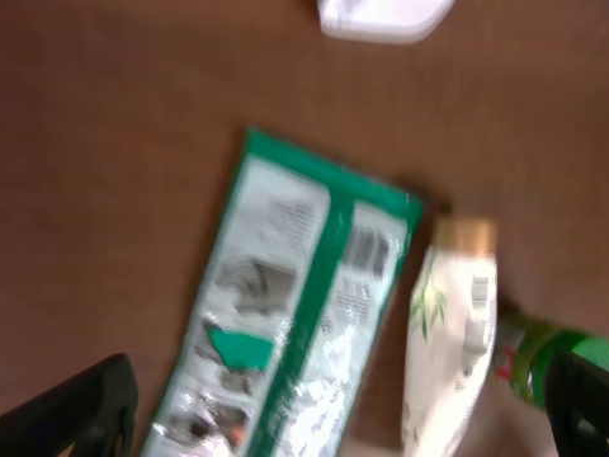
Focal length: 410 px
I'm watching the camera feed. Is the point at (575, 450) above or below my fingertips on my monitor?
Below
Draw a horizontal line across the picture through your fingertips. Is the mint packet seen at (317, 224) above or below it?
Above
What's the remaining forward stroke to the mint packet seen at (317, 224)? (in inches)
Roughly 7 inches
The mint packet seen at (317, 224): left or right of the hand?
Left
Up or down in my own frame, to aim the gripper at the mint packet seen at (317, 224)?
Down
